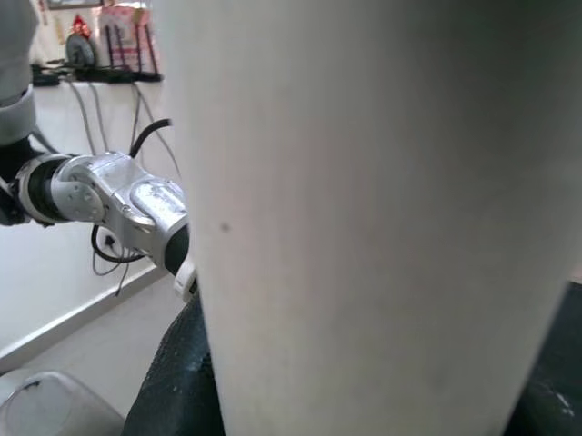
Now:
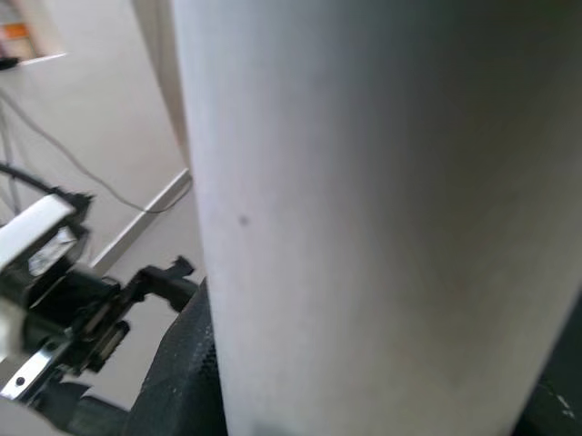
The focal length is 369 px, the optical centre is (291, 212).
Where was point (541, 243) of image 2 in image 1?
out of view
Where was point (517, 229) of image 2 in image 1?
out of view
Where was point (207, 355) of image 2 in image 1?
on the gripper
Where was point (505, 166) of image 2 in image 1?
out of view
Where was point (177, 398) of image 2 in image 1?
on the gripper
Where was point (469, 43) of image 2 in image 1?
out of view
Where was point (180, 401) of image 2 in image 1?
on the gripper
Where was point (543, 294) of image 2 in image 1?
out of view
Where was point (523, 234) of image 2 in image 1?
out of view
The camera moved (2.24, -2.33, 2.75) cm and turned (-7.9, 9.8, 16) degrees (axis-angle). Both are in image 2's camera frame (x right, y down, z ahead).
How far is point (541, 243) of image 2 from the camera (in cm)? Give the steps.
Match in image 1: out of view, so can't triangulate
Depth ≈ 4.9 cm
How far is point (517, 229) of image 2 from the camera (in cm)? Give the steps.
Match in image 1: out of view, so can't triangulate
Depth ≈ 4.7 cm
